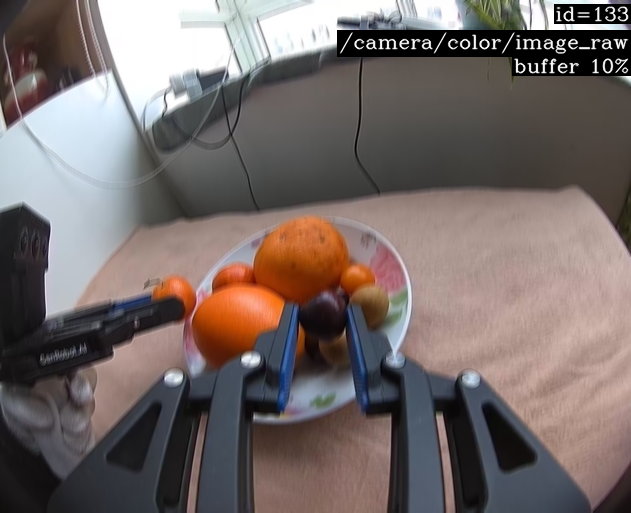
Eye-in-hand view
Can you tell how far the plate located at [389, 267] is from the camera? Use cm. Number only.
17.6
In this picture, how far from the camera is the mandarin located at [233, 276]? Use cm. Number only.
18.7
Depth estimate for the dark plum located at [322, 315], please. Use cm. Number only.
10.9
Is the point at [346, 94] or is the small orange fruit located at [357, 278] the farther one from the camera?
point at [346, 94]
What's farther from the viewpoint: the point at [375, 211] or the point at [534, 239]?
point at [375, 211]
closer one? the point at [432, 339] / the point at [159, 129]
point at [432, 339]
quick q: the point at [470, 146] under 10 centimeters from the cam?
no
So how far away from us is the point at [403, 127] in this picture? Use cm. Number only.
33.5
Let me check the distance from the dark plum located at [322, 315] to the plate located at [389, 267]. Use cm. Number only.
8.5
